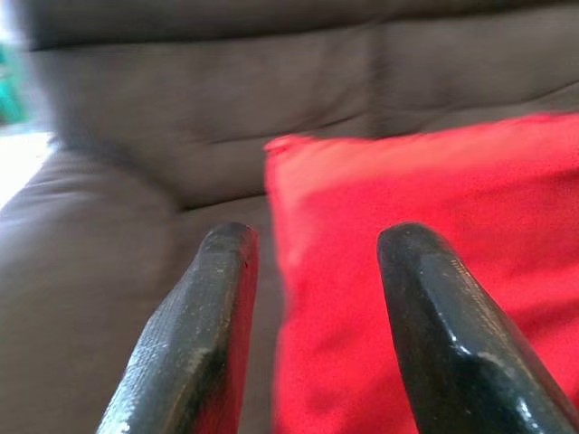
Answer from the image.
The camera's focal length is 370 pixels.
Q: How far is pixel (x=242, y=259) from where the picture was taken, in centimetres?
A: 7.6 centimetres or so.
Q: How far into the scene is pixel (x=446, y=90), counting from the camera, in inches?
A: 32.6 inches, roughly.
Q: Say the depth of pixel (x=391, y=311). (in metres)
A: Roughly 0.090 metres from the viewpoint.
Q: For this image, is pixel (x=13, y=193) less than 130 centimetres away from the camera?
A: yep
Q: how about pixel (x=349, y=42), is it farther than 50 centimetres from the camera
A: yep
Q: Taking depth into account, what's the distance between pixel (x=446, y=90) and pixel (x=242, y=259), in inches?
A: They're about 34.8 inches apart.
